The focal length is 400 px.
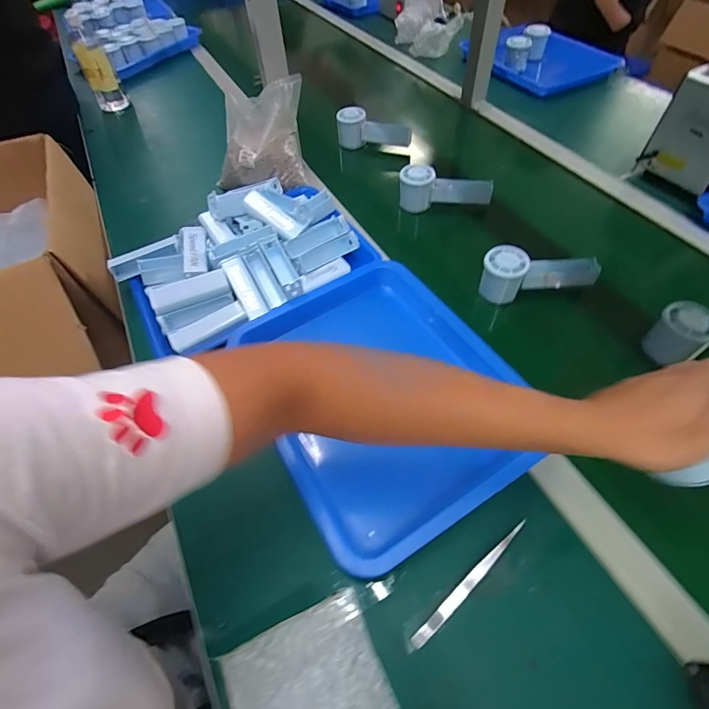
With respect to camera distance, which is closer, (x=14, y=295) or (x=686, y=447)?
(x=686, y=447)

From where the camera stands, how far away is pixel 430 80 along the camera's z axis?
989 mm

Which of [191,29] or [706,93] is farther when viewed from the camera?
[191,29]

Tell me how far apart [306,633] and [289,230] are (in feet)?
1.605

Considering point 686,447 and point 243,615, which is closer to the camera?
point 686,447

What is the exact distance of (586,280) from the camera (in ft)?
1.762

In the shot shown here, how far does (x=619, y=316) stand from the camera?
83.9 cm

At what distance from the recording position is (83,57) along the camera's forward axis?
3.134 feet

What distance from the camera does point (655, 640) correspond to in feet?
1.077

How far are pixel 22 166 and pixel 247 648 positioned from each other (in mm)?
817

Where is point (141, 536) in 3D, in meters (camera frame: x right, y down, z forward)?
(-0.300, 0.257, 0.560)

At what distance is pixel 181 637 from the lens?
46.5 cm

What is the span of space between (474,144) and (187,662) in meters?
1.026

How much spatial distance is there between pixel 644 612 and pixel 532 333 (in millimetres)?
676

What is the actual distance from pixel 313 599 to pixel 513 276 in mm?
430

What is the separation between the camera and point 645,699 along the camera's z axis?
1.023ft

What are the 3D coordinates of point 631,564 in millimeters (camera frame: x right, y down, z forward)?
(254, 193, 366)

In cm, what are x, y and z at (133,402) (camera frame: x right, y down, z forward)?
(-11.5, 2.5, 20.7)

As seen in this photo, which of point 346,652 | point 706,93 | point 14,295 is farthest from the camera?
point 706,93

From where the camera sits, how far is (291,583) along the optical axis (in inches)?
14.71

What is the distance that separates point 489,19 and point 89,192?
0.824 metres

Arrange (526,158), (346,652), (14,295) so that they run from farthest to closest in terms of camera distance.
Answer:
1. (526,158)
2. (14,295)
3. (346,652)

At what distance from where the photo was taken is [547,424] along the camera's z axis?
0.276 meters
